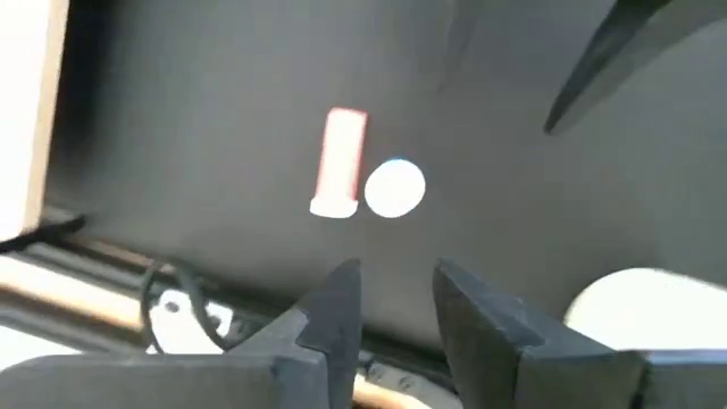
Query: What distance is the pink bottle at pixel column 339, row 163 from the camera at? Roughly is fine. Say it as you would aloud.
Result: twenty-two centimetres
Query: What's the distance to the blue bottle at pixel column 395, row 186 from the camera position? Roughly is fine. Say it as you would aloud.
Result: nineteen centimetres
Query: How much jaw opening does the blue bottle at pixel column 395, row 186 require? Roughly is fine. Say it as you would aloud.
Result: three centimetres
